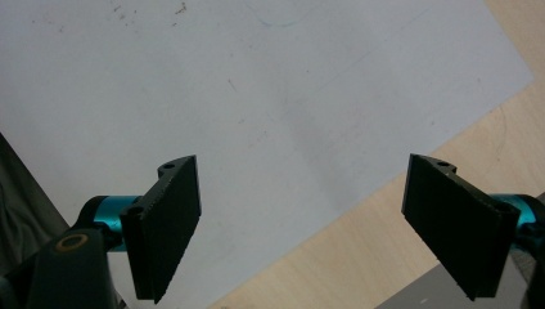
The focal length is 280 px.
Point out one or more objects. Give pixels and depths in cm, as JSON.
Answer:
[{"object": "white sheet", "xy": [225, 97], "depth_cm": 30.1}]

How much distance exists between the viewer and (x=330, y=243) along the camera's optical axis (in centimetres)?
31.9

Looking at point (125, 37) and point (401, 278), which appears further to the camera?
point (401, 278)

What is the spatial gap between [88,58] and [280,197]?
0.850 ft

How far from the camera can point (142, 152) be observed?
1.000 feet

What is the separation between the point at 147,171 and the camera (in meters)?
0.306

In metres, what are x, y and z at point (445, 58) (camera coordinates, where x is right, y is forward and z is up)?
(0.185, 0.297, 0.102)

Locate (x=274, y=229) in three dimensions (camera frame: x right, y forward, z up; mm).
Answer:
(3, 307, -83)

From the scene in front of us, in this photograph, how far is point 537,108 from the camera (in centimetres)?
31.6

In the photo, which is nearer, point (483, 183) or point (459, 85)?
point (459, 85)

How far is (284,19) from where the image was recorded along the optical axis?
297 mm

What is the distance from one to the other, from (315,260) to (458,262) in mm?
261

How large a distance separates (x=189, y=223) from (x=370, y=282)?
29.6 centimetres

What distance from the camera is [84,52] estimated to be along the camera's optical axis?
302 mm

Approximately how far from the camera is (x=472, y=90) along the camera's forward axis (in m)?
0.298

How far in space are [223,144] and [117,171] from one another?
121mm

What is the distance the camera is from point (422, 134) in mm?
300

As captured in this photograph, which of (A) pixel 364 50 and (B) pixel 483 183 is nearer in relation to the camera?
(A) pixel 364 50
